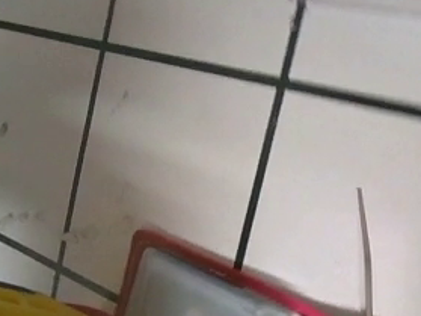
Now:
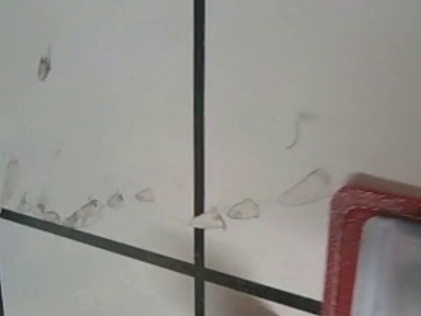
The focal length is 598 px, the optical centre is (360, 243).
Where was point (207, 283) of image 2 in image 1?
[61, 275]
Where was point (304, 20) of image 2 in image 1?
[136, 134]
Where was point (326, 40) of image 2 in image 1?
[144, 147]
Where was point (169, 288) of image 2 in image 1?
[40, 275]
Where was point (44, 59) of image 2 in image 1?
[5, 123]
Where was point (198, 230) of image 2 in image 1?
[63, 242]
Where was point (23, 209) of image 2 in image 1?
out of view
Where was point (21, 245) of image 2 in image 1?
out of view
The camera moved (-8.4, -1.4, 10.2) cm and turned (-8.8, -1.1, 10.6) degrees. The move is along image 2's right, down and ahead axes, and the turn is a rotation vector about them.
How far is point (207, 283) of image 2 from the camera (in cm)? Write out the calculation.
In image 1: (61, 275)
Lens distortion: small
With the camera's turn undone = (61, 275) rotated by (8.8, 1.1, -10.6) degrees = (79, 236)
Disparity in x = 79 − 207 = -128 px
Pixels from centre = 79 − 360 = -281 px
Depth = (focal length × move right − pixels from centre × move ahead) / disparity = (598 × (-8.4) − (-281) × 10.2) / (-128) = (-5023.2 − (-2866.2)) / (-128) = -2157 / (-128) = 16.9 cm
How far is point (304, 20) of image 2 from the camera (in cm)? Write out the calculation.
In image 1: (136, 134)
Lens distortion: small
With the camera's turn undone = (136, 134) rotated by (8.8, 1.1, -10.6) degrees = (116, 81)
Disparity in x = 116 − 304 = -188 px
Pixels from centre = 116 − 360 = -244 px
Depth = (focal length × move right − pixels from centre × move ahead) / disparity = (598 × (-8.4) − (-244) × 10.2) / (-188) = (-5023.2 − (-2488.8)) / (-188) = -2534.4 / (-188) = 13.5 cm
